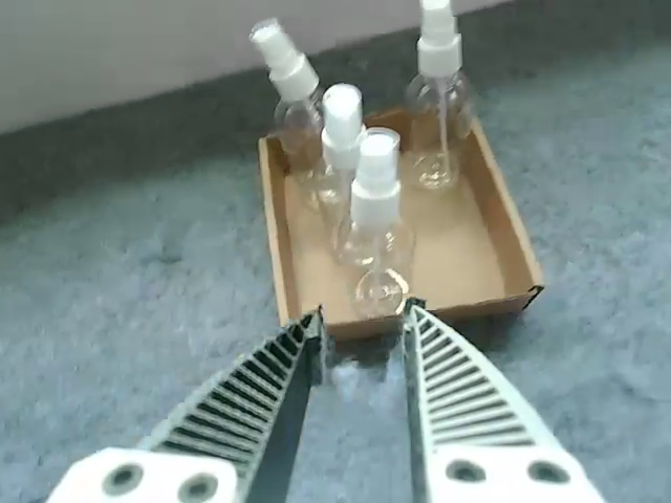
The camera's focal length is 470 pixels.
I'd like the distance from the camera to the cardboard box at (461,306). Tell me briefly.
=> From where the picture was taken, the cardboard box at (461,306) is about 27 centimetres away.
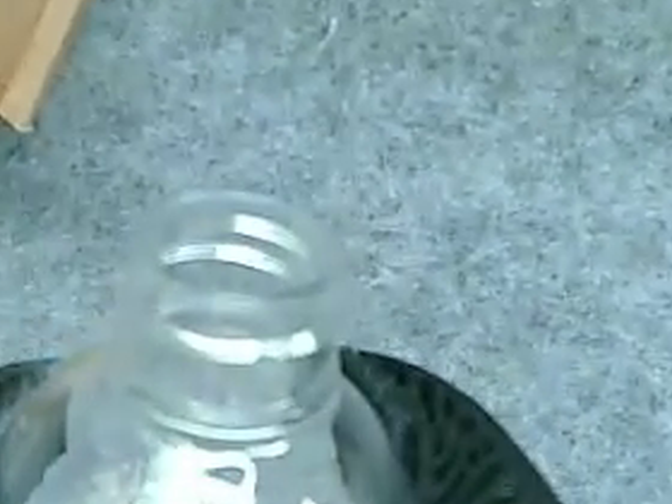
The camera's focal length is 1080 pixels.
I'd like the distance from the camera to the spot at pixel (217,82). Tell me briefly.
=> From where the picture was taken, the spot at pixel (217,82) is about 24 centimetres away.
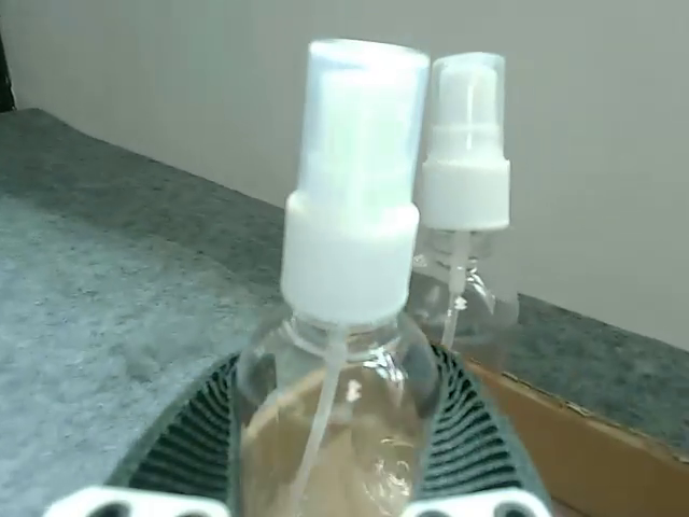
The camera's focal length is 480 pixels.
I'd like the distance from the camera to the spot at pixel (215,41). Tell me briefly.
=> From where the picture was taken, the spot at pixel (215,41) is about 36 centimetres away.
